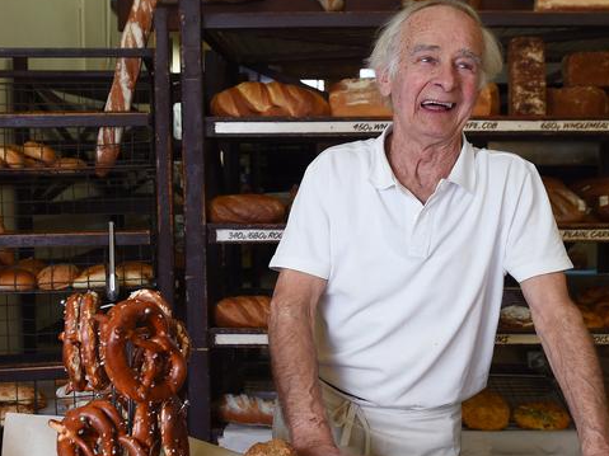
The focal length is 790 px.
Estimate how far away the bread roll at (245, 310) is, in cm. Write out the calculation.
Edges: (213, 312), (269, 312)
True size ≈ 19.9 cm
Size in the image = 269 - 213 = 56 px
Distance = focal length · true size / size in the image = 790 · 19.9 / 56 = 280.7 cm
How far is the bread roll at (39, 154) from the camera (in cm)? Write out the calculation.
Edges: (22, 144), (56, 159)
True size ≈ 13.0 cm
Size in the image = √((56 - 22)² + (159 - 144)²) = 37 px
Distance = focal length · true size / size in the image = 790 · 13.0 / 37 = 277.6 cm
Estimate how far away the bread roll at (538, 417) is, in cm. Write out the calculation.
Edges: (512, 415), (569, 415)
True size ≈ 21.0 cm
Size in the image = 569 - 512 = 57 px
Distance = focal length · true size / size in the image = 790 · 21.0 / 57 = 291.1 cm
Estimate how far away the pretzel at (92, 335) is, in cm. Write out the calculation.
Edges: (87, 292), (97, 390)
True size ≈ 12.7 cm
Size in the image = √((97 - 87)² + (390 - 292)²) = 99 px
Distance = focal length · true size / size in the image = 790 · 12.7 / 99 = 101.3 cm
